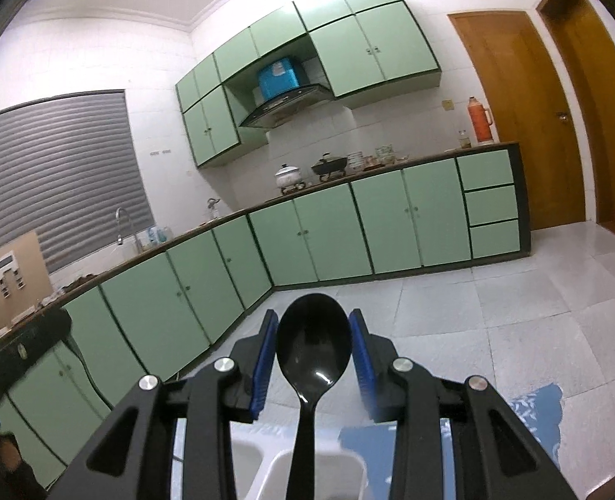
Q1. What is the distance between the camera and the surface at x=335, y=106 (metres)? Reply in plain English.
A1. From the viewpoint of this photo, the surface at x=335, y=106 is 2.01m away.

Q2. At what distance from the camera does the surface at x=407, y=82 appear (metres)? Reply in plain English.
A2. In camera coordinates, the surface at x=407, y=82 has a depth of 1.44m.

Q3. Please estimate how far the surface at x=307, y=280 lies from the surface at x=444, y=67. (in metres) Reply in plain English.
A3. The straight-line distance between the surface at x=307, y=280 and the surface at x=444, y=67 is 2.19m.

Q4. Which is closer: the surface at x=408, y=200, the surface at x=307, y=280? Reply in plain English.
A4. Checking the surface at x=408, y=200 against the surface at x=307, y=280, the one with less depth is the surface at x=408, y=200.

